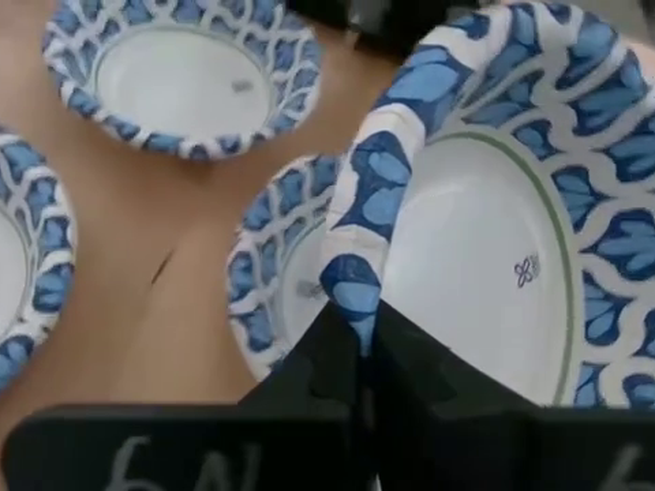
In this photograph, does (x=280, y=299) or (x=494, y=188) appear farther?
(x=280, y=299)

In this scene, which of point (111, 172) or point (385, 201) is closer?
point (385, 201)

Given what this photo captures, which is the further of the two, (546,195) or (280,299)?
(280,299)

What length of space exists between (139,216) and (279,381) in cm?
24.6

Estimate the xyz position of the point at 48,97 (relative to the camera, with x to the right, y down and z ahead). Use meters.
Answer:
(-0.201, -0.107, 0.304)

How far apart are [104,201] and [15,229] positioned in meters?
0.053

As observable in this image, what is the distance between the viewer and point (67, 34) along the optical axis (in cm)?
28.1

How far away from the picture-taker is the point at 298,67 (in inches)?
13.30

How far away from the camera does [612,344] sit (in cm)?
17.7

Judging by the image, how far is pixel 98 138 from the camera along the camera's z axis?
0.979 ft

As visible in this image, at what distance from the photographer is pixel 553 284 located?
7.23 inches

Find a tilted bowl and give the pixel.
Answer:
[509, 259]

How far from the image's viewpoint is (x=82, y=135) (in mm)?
296

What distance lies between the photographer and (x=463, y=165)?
0.533 ft

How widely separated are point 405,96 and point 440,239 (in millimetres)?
67

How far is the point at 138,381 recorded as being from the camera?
230 millimetres

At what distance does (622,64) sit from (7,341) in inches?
10.03

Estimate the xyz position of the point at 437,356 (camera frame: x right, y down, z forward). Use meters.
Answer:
(0.018, 0.018, 0.074)
